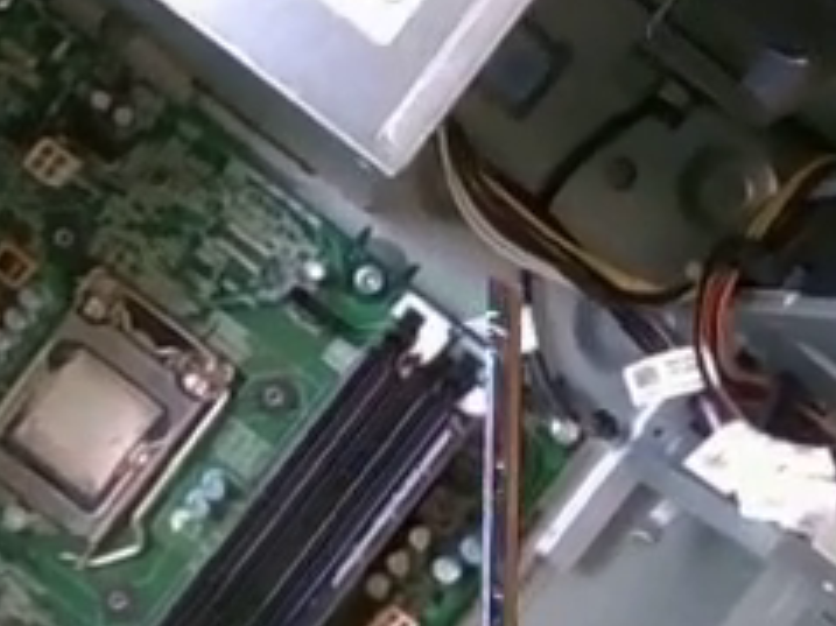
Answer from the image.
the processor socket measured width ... 0.049 m
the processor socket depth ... 0.393 m
